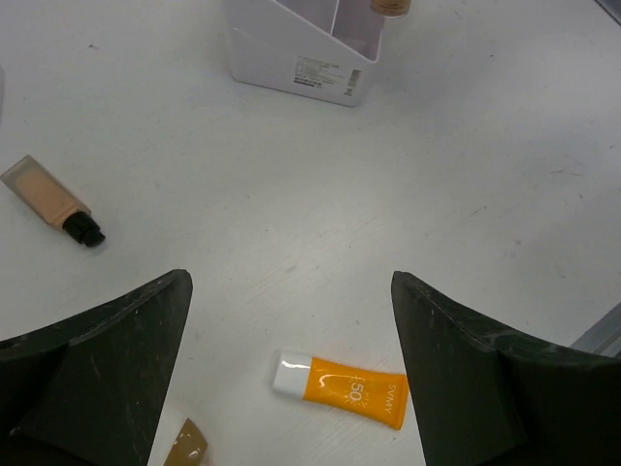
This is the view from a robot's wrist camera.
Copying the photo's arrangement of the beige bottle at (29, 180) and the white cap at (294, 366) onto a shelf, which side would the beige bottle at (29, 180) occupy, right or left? left
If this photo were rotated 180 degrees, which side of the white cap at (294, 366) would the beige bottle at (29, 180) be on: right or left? right
